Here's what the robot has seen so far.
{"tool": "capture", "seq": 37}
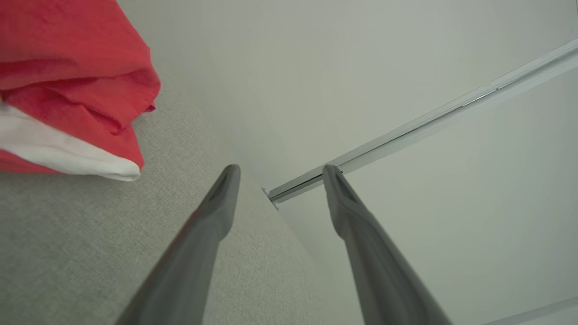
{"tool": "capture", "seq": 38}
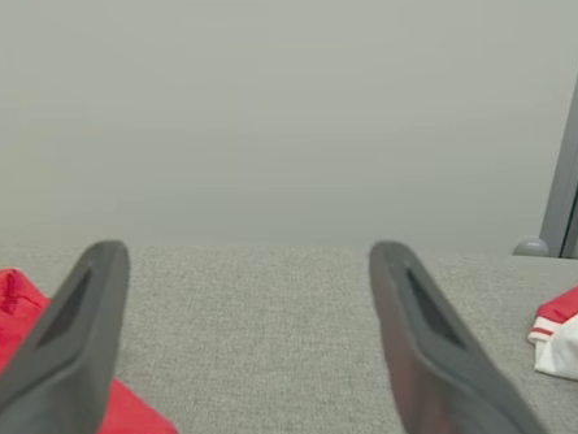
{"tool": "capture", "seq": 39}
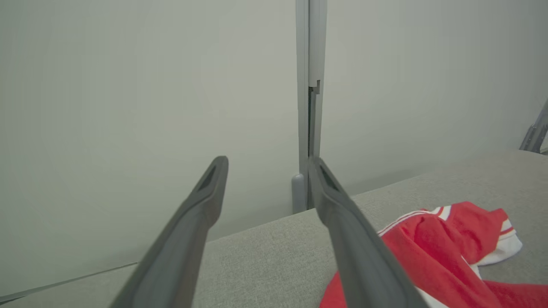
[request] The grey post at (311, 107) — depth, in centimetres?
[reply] 52.3
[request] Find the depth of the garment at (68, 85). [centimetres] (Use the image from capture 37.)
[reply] 14.5
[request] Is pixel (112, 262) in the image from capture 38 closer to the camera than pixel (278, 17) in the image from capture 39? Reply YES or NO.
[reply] YES
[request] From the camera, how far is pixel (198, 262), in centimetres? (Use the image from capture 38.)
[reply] 43.4
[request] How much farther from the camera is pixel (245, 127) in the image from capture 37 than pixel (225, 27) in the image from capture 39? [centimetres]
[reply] 30.7
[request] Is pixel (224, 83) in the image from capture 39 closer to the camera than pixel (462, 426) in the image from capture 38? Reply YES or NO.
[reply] NO
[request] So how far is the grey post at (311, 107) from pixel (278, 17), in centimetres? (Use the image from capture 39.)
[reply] 21.0
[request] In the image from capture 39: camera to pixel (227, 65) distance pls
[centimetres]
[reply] 42.6
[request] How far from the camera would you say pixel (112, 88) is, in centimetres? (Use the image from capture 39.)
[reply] 39.0
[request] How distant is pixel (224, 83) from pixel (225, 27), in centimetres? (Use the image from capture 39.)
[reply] 10.5
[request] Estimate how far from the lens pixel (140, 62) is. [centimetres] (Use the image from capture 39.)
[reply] 38.4
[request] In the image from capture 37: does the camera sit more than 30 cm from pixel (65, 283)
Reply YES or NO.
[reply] NO
